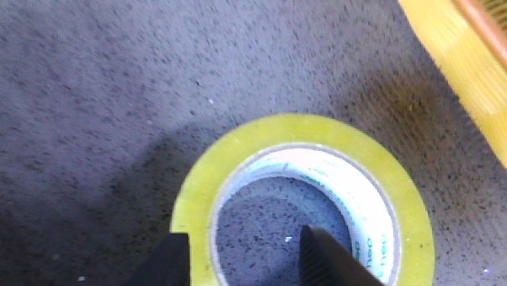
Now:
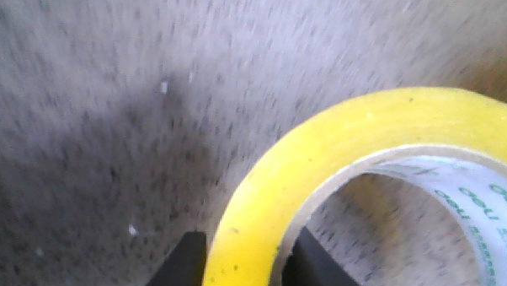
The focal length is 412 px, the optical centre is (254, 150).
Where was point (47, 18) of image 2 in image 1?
[52, 80]
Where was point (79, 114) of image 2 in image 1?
[83, 149]
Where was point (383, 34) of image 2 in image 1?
[316, 62]
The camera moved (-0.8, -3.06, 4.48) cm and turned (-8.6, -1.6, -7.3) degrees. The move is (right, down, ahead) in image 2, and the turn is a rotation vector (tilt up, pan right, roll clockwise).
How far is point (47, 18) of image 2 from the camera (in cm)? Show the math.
Match in image 1: (52, 80)
Lens distortion: small
With the camera's turn undone = (52, 80) rotated by (8.6, 1.6, 7.3) degrees = (73, -10)
Shift in y = -10 - 18 = -28 px
Pixels from centre = -10 - 150 = -160 px
Depth = (focal length * move down - pixels from centre * move ahead) / shift = (412 * (-3.06) - (-160) * 4.48) / (-28) = (-1260.72 - (-716.8)) / (-28) = -543.92 / (-28) = 19.4 cm
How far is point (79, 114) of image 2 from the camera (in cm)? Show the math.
Match in image 1: (83, 149)
Lens distortion: small
With the camera's turn undone = (83, 149) rotated by (8.6, 1.6, 7.3) degrees = (99, 66)
Shift in y = 66 - 114 = -48 px
Pixels from centre = 66 - 150 = -84 px
Depth = (focal length * move down - pixels from centre * move ahead) / shift = (412 * (-3.06) - (-84) * 4.48) / (-48) = (-1260.72 - (-376.32)) / (-48) = -884.4 / (-48) = 18.4 cm
